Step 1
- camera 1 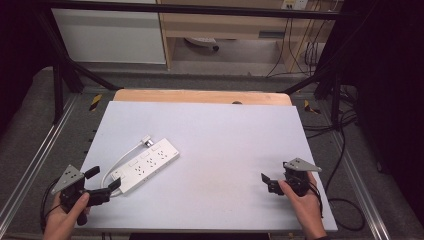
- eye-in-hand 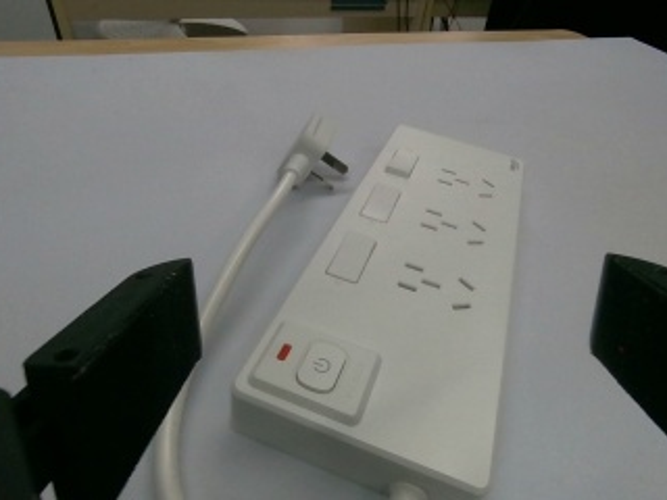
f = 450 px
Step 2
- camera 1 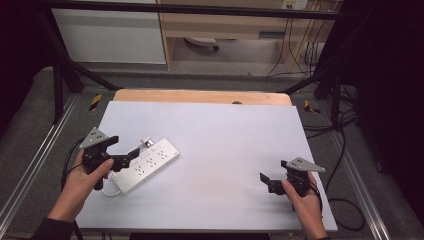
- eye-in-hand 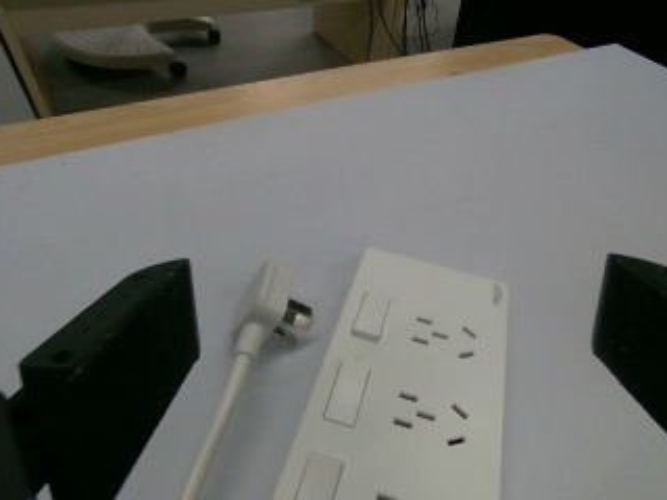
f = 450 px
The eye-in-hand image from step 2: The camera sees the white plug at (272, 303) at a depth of 221 mm.
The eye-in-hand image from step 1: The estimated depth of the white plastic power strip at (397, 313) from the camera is 177 mm.
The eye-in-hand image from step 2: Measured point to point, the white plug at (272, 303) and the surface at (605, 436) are 178 mm apart.
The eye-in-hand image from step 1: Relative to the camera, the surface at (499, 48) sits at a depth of 522 mm.
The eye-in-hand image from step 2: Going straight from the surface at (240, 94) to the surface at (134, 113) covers 104 mm.
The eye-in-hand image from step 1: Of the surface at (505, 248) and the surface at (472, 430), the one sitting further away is the surface at (505, 248).
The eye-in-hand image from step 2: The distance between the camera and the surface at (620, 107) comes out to 469 mm.
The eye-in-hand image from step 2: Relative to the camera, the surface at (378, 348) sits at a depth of 217 mm.
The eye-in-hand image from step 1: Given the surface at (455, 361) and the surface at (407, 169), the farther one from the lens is the surface at (407, 169).
